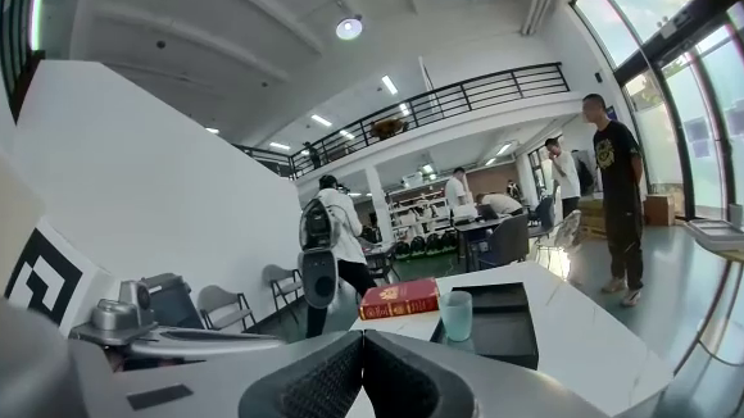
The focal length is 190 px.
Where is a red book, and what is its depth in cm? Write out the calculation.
Location: (413, 298)
Edges: (360, 304), (438, 293)
Size in pixels = sqrt((438 - 360)^2 + (304 - 293)^2) = 79 px
Physical size: about 25.4 cm
Distance = focal length * physical size / size in pixels = 190 * 25.4 / 79 = 61.1 cm
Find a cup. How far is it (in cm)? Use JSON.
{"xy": [456, 304], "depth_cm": 40.5}
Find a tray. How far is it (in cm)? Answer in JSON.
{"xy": [502, 322], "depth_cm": 38.6}
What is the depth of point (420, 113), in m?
3.884
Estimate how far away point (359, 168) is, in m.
4.495
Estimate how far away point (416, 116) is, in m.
3.925
